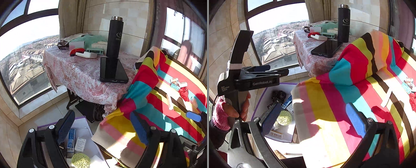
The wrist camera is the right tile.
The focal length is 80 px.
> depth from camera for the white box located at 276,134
Roughly 29 centimetres.
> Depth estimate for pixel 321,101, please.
Roughly 19 centimetres.
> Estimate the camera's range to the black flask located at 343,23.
Roughly 28 centimetres.
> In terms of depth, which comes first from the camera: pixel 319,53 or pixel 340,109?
Pixel 340,109.
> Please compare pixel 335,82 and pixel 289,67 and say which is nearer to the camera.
Pixel 335,82.
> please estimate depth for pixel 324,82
Roughly 23 centimetres.
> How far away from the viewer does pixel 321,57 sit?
Roughly 23 centimetres.
